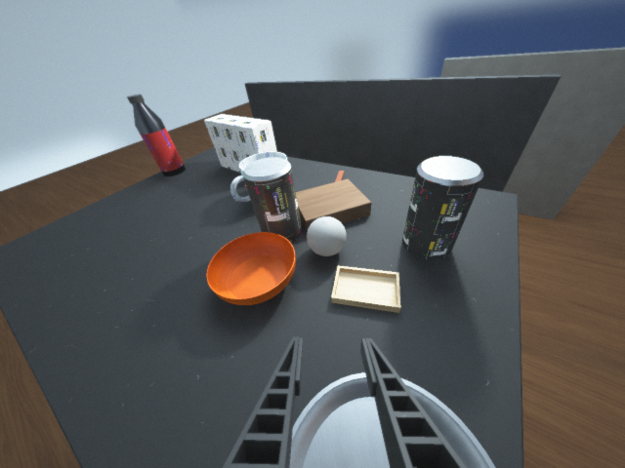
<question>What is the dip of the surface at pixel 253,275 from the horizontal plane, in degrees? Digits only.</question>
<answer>0</answer>
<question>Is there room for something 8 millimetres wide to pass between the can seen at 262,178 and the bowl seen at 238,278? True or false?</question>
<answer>false</answer>
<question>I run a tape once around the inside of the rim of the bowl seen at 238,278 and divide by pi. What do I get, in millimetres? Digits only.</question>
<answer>111</answer>
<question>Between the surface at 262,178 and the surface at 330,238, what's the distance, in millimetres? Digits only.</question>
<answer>115</answer>
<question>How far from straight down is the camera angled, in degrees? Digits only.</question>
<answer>49</answer>
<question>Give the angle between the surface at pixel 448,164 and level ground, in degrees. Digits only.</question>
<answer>0</answer>
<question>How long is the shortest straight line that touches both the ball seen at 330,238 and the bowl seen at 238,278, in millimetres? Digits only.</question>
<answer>24</answer>
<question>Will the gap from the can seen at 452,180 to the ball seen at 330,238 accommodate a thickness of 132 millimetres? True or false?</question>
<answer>false</answer>
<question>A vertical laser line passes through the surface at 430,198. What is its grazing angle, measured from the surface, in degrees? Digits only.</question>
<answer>0</answer>
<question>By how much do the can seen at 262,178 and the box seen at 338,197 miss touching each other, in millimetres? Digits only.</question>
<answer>5</answer>
